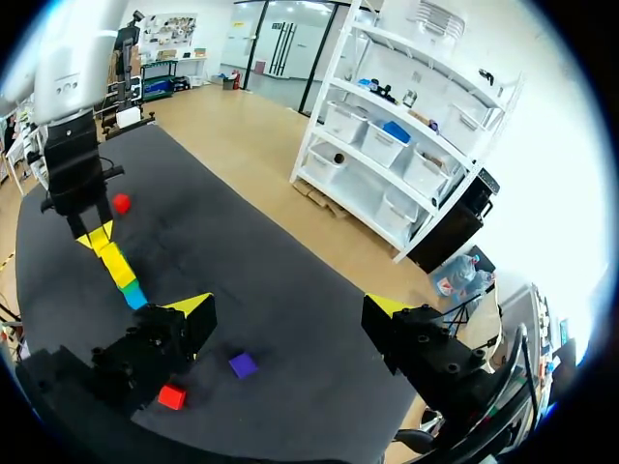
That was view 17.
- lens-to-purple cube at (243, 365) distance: 22.1 cm
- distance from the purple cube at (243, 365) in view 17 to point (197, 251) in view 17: 22.0 cm
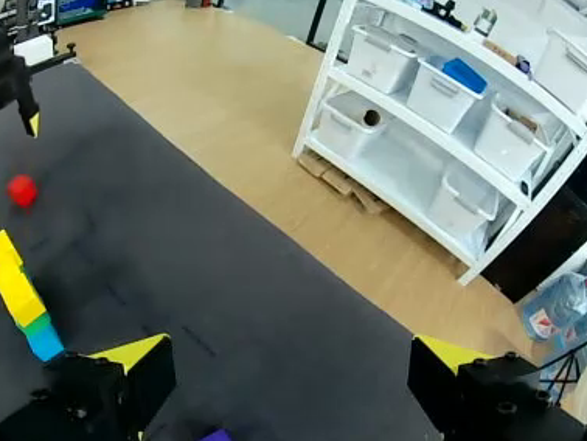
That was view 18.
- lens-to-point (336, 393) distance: 31.2 cm
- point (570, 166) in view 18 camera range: 89.5 cm
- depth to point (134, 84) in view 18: 186.6 cm
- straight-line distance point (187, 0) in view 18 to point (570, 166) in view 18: 393.5 cm
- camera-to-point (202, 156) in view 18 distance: 159.8 cm
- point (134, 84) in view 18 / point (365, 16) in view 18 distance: 153.8 cm
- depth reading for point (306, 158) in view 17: 164.8 cm
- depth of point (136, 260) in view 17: 29.1 cm
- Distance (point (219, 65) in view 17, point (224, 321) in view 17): 452.0 cm
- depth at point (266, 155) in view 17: 195.0 cm
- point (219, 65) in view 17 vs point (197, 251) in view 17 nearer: point (197, 251) in view 17
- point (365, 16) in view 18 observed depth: 168.4 cm
